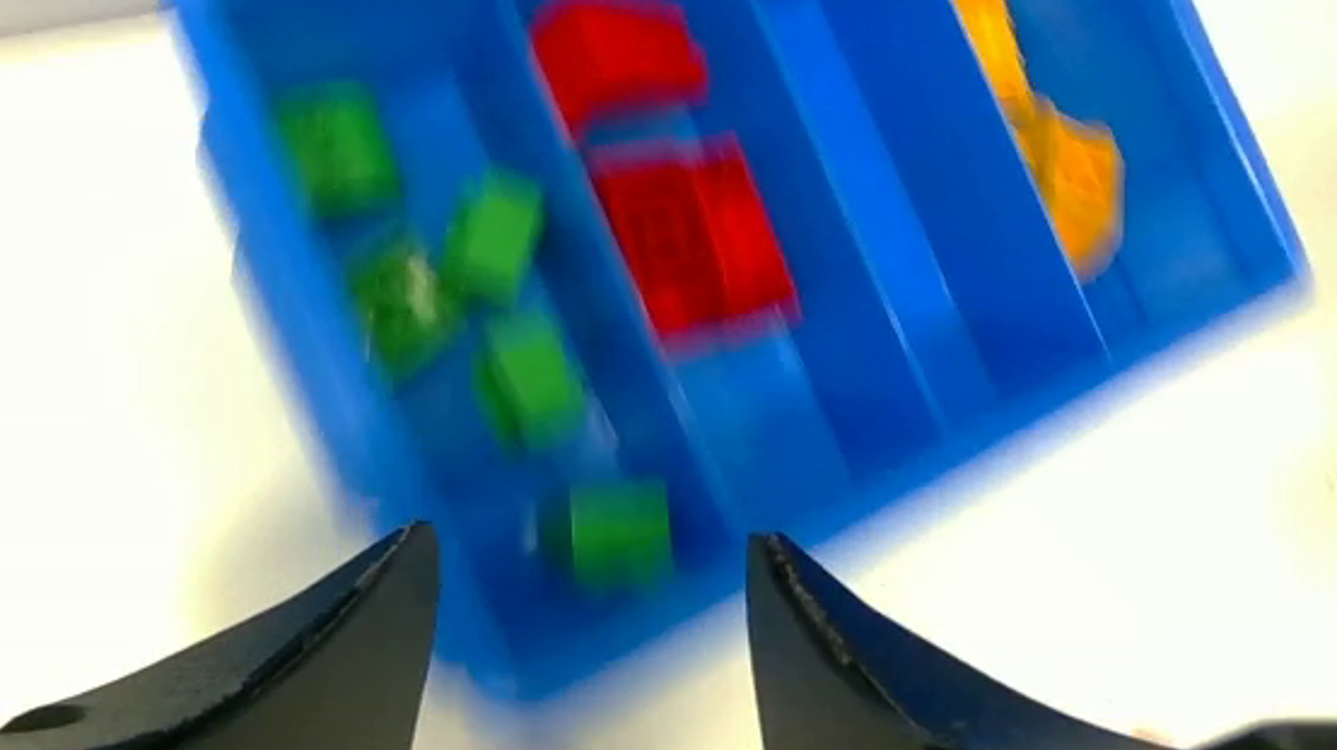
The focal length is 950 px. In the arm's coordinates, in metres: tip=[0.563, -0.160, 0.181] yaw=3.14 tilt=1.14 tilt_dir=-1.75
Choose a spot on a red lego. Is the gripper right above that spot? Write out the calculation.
Red lego: pixel (616, 54)
Where the gripper would land: (477, 581)
Gap right in the image: about 0.043 m
Gap up in the image: about 0.169 m
Image right, in the arm's axes = (cos(yaw), sin(yaw)) = (cos(3.14), sin(3.14)) = (-1.000, 0.002)
Image up, in the arm's axes = (-sin(yaw), cos(yaw)) = (-0.002, -1.000)
Move = gap right * image right + gap up * image up = 0.043 * (-1.000, 0.002) + 0.169 * (-0.002, -1.000) = (-0.043, -0.169) m
Goal = tip + move = (0.563, -0.160) + (-0.043, -0.169) = (0.520, -0.329) m
Distance to move = sqrt((-0.043)^2 + (-0.169)^2) = 0.174 m
Lined up (within 0.02 m)? 0.174 >= 0.02, so no
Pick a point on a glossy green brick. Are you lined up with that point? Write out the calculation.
Glossy green brick: pixel (524, 375)
Where the gripper would land: (477, 581)
Gap right in the image: about 0.022 m
Gap up in the image: about 0.066 m
Image right, in the arm's axes = (cos(yaw), sin(yaw)) = (cos(3.14), sin(3.14)) = (-1.000, 0.002)
Image up, in the arm's axes = (-sin(yaw), cos(yaw)) = (-0.002, -1.000)
Move = gap right * image right + gap up * image up = 0.022 * (-1.000, 0.002) + 0.066 * (-0.002, -1.000) = (-0.022, -0.066) m
Goal = tip + move = (0.563, -0.160) + (-0.022, -0.066) = (0.541, -0.226) m
Distance to move = sqrt((-0.022)^2 + (-0.066)^2) = 0.070 m
Lined up (within 0.02 m)? 0.070 >= 0.02, so no
